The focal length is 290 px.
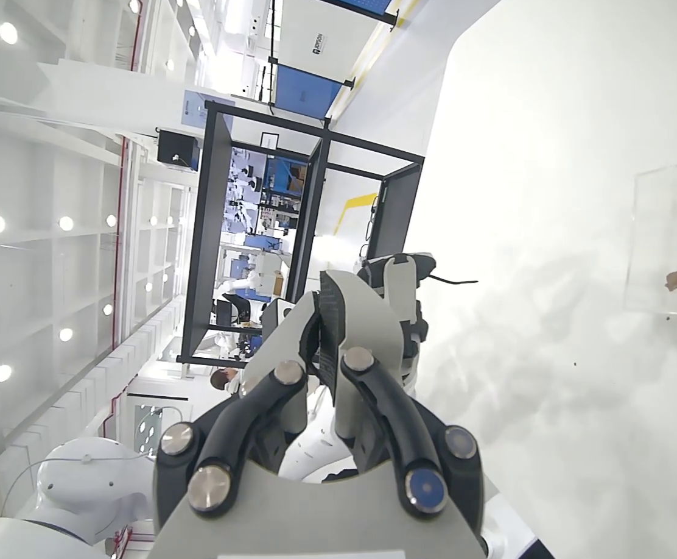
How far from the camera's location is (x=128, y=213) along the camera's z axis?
14.366 feet

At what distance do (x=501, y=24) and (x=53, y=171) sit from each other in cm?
473.6

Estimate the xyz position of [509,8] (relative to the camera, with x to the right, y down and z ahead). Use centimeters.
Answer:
(25.6, -40.3, 40.3)

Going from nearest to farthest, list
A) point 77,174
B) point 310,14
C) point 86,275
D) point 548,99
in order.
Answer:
point 548,99 < point 310,14 < point 77,174 < point 86,275

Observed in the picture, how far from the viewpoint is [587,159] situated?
0.890ft

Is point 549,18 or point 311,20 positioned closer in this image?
point 549,18

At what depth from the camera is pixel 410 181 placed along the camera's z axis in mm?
1102

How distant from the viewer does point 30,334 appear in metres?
3.219

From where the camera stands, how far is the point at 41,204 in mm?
3158

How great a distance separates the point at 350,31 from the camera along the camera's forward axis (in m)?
3.069

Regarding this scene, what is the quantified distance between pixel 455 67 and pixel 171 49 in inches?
220.62

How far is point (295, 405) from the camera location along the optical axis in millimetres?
82

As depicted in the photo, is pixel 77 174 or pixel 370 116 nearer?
pixel 370 116

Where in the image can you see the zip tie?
(456,281)

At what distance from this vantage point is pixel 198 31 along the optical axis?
15.111 ft

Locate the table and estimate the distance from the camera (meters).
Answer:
(557,135), 0.306 meters

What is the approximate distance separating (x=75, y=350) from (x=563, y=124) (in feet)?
18.280

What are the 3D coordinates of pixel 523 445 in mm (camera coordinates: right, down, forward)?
(182, 165, 289)

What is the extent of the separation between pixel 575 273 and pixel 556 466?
172mm
